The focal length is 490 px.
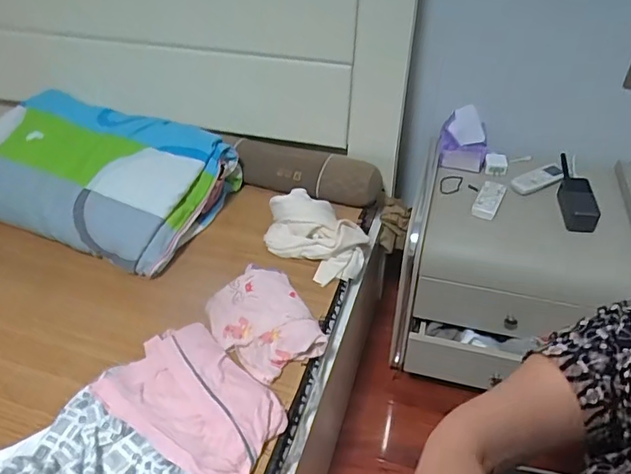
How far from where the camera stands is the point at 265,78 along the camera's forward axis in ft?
4.039

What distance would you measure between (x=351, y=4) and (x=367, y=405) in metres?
0.930

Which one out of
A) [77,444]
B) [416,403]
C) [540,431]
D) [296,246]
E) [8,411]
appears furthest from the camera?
[416,403]

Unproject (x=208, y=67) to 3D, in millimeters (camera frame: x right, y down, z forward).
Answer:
(-276, -438, 1277)

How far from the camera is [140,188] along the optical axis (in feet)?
3.563

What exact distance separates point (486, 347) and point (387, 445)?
31.5cm

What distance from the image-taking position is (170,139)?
3.753ft

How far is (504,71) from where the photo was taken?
863 mm

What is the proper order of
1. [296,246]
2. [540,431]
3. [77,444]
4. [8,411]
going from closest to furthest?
[540,431] < [77,444] < [8,411] < [296,246]

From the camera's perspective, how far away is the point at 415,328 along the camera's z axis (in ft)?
3.842

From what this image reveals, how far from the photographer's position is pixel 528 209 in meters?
1.066

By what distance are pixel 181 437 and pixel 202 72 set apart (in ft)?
3.109

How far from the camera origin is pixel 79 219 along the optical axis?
974mm

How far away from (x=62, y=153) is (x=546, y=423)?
1092 mm

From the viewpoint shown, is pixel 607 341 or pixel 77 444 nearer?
pixel 607 341

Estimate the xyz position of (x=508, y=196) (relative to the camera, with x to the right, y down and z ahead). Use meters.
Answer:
(0.414, -0.087, 1.063)

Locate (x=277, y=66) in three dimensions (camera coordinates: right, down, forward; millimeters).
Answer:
(-89, -402, 1162)

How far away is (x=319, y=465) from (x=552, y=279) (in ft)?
2.088

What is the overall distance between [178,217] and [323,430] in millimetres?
595

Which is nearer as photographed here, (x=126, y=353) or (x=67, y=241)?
(x=126, y=353)

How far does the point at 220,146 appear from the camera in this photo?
1.104m

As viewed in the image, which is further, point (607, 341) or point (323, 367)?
point (323, 367)

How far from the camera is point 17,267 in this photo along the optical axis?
1.028 meters
